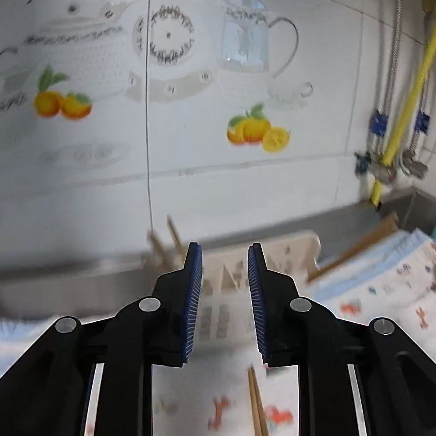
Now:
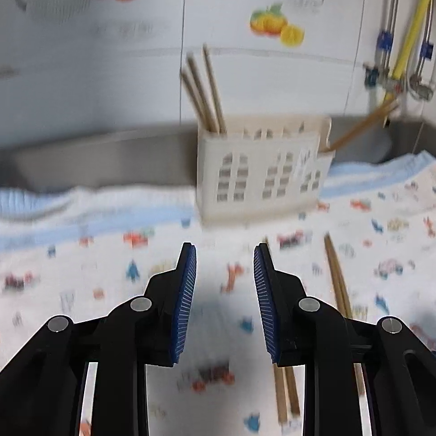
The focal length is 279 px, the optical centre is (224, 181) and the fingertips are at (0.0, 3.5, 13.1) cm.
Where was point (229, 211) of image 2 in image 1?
[213, 344]
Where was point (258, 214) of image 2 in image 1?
[242, 343]
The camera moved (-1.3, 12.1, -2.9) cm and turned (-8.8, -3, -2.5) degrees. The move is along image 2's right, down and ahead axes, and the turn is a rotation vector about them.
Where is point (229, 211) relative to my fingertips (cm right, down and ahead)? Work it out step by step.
Same point in image 1: (213, 344)
Lens distortion: too large to triangulate
Depth by eye ≈ 37.6 cm
Right of the camera = (x - centre x) * depth / focal length = (229 - 224) * 37.6 / 279 = 0.7 cm
Down from the camera = (y - centre y) * depth / focal length = (211 - 181) * 37.6 / 279 = 4.0 cm
From the fingertips = (right, down, depth) - fingertips = (0.7, 4.0, 37.6) - (0.0, 3.5, 13.1) = (0.7, 0.5, 24.5) cm
Between the fingers? no
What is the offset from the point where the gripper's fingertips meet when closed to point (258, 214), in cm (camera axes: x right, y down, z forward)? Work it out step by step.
Same point in image 1: (242, 343)
Lens distortion: too large to triangulate
Depth by eye ≈ 39.1 cm
Right of the camera = (x - centre x) * depth / focal length = (258 - 224) * 39.1 / 279 = 4.8 cm
Down from the camera = (y - centre y) * depth / focal length = (214 - 181) * 39.1 / 279 = 4.6 cm
From the fingertips = (right, down, depth) - fingertips = (4.8, 4.6, 39.1) - (0.0, 3.5, 13.1) = (4.8, 1.1, 26.0) cm
Between the fingers? no
